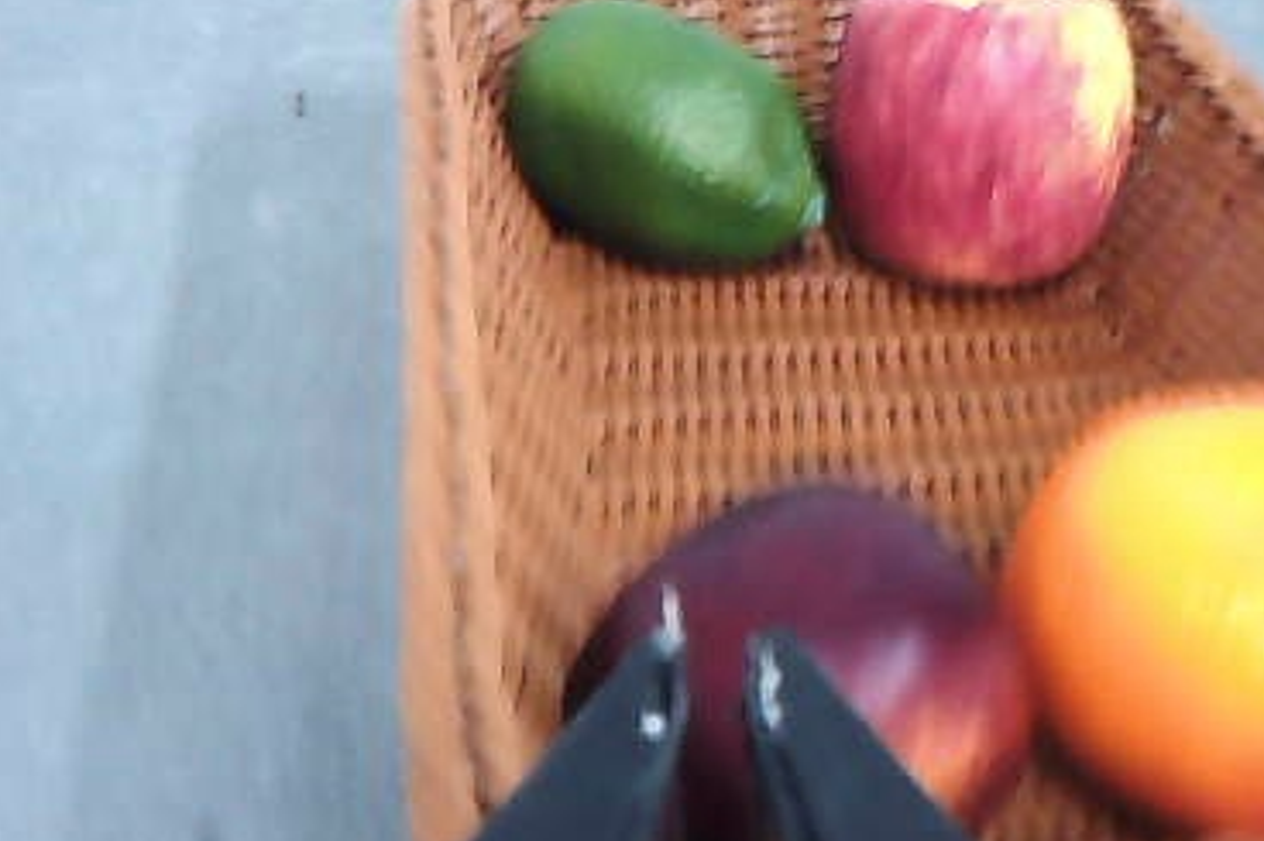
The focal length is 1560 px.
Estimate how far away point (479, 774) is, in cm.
19.9
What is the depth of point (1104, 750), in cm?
23.6
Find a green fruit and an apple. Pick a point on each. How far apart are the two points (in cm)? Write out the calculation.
Green fruit: at (661, 139), depth ≈ 35.1 cm
Apple: at (980, 101), depth ≈ 33.9 cm
Gap across the image ≈ 7.0 cm
Depth gap = 35.1 - 33.9 = 1.2 cm
Straight-line distance = √(gap across the image² + depth gap²) = √(7.0² + 1.2²) = 7.1 cm
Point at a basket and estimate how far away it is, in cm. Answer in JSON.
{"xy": [599, 403], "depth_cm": 34.0}
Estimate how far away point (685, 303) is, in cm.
37.1
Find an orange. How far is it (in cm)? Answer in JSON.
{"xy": [1262, 592], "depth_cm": 22.6}
